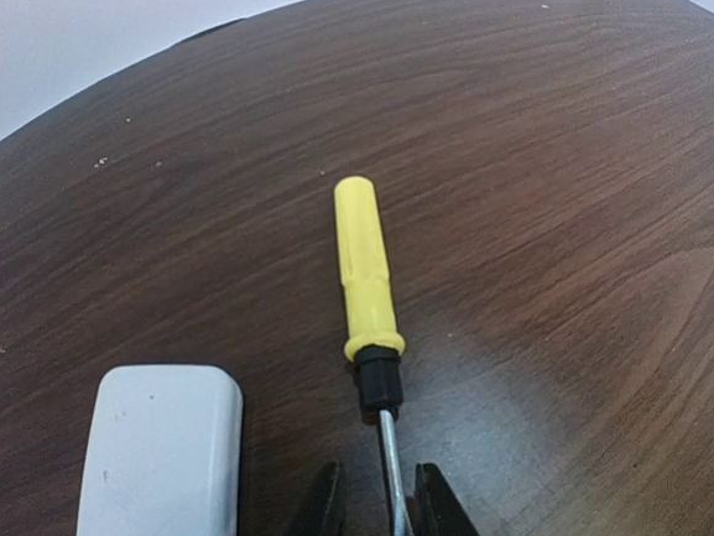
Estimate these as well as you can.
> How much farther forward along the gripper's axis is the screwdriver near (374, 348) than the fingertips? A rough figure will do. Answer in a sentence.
In the pointing direction, the distance still to close between the jaws and the screwdriver near (374, 348) is 4 centimeters.
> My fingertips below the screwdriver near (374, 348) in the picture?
Yes.
